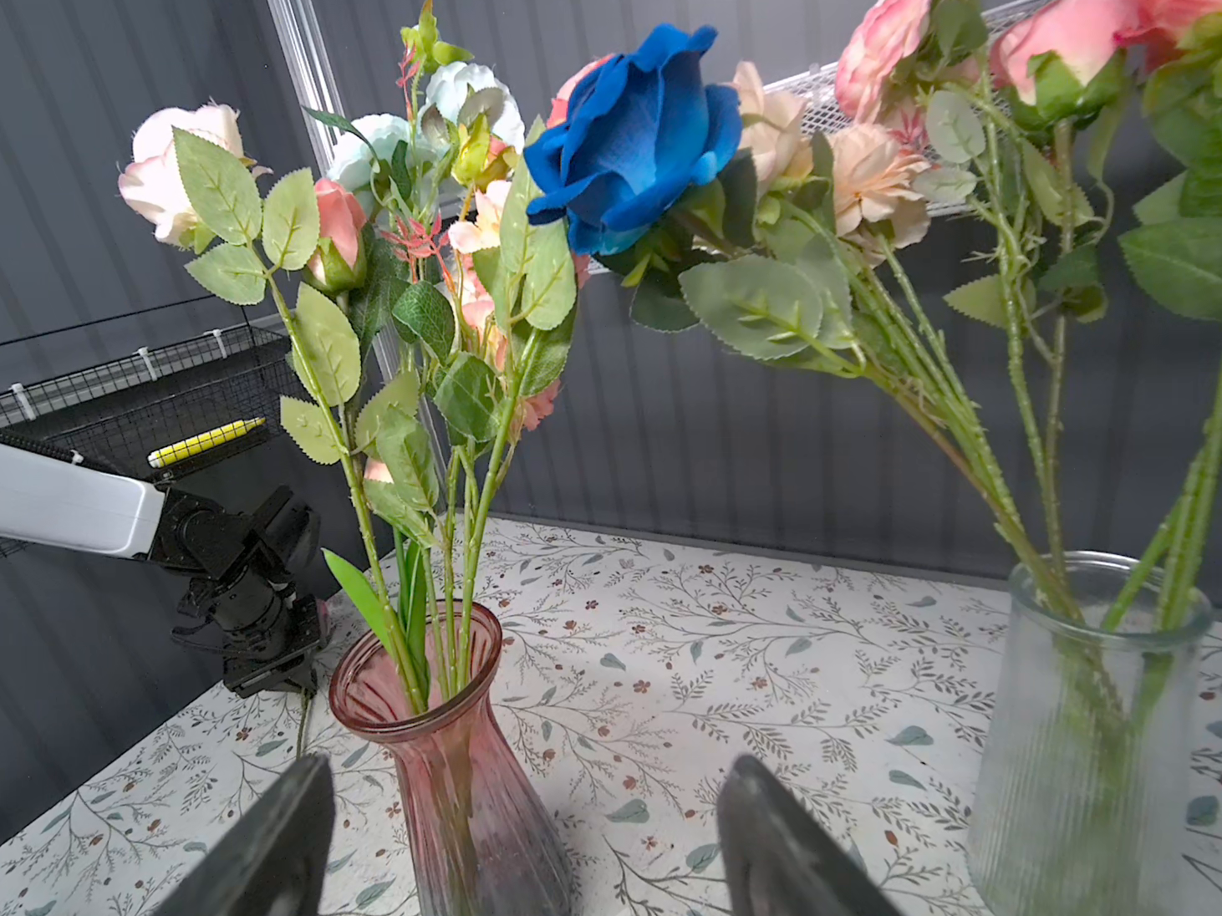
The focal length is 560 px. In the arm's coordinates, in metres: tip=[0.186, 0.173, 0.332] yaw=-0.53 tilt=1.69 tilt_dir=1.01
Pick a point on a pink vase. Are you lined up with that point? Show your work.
Pink vase: at (450, 760)
Going straight down, the gripper lands: below the image
Error right in the image ≈ -0.071 m
Error up in the image ≈ 0.157 m
Image right, in the arm's axes = (cos(yaw), sin(yaw)) = (cos(-0.53), sin(-0.53)) = (0.863, -0.506)
Image up, in the arm's axes = (-sin(yaw), cos(yaw)) = (0.506, 0.863)
Move = error right * image right + error up * image up = -0.071 * (0.863, -0.506) + 0.157 * (0.506, 0.863) = (0.018, 0.171) m
New position = tip + move = (0.186, 0.173) + (0.018, 0.171) = (0.204, 0.344) m
Length of the move = sqrt(0.018^2 + 0.171^2) = 0.172 m
Lined up (within 0.02 m)? 0.172 >= 0.02, so no
